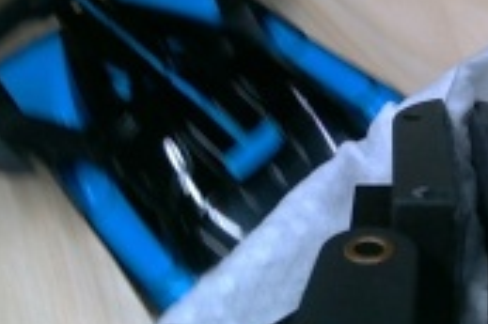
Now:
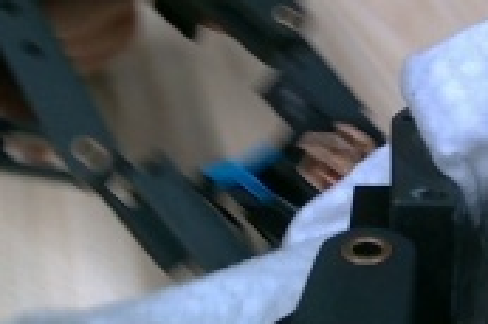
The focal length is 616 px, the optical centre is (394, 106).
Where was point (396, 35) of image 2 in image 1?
out of view
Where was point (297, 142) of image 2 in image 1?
moved
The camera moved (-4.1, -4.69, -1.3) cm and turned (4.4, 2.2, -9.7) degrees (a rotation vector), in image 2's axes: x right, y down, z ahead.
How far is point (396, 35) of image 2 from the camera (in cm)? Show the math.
In image 1: out of view, so can't triangulate
Depth: about 24.5 cm
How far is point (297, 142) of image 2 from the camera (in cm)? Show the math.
In image 1: it moved, so can't triangulate
Depth: about 13.4 cm
